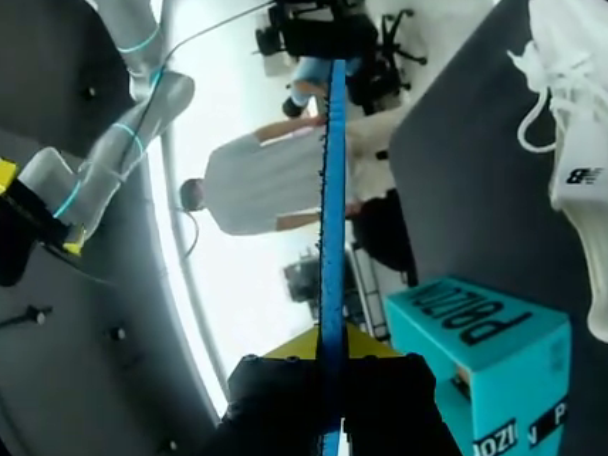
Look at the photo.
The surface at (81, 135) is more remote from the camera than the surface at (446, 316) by 2.2 metres.
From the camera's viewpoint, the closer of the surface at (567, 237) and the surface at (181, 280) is the surface at (567, 237).
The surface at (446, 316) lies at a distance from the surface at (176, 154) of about 3.5 metres.
